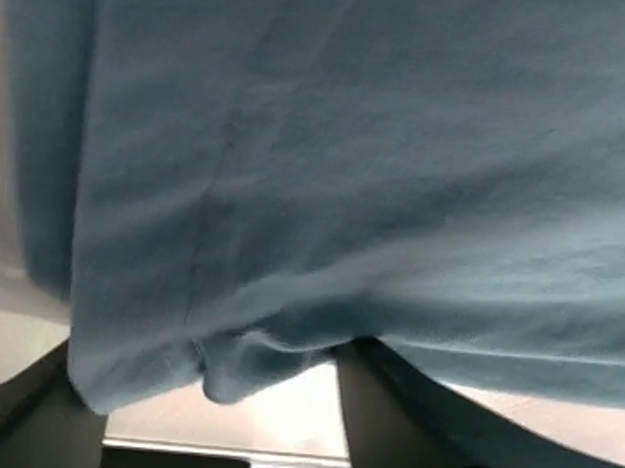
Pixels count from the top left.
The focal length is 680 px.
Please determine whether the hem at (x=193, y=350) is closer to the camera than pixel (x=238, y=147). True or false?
False
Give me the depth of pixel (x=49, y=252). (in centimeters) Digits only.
10.5
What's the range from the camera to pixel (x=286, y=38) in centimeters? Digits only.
6.7
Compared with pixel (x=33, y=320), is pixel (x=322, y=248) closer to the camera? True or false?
True
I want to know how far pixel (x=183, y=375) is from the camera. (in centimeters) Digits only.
13.3
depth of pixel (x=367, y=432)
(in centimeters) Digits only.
11.2
